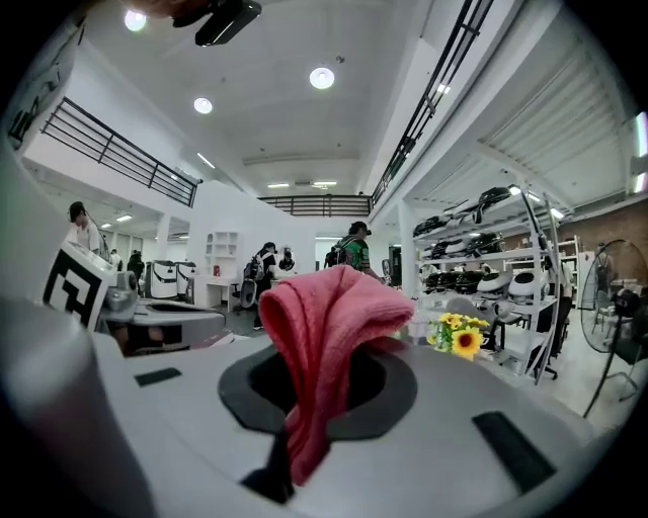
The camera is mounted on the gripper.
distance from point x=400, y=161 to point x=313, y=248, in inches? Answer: It comes to 109.3in.
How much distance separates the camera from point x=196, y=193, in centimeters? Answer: Its depth is about 332.4cm.
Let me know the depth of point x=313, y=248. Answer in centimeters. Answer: Depth: 360.0cm.
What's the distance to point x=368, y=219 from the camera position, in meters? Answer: Its depth is about 4.841m.
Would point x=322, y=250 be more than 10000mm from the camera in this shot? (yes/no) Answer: no
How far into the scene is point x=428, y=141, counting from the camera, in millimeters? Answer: Maybe 1471mm.
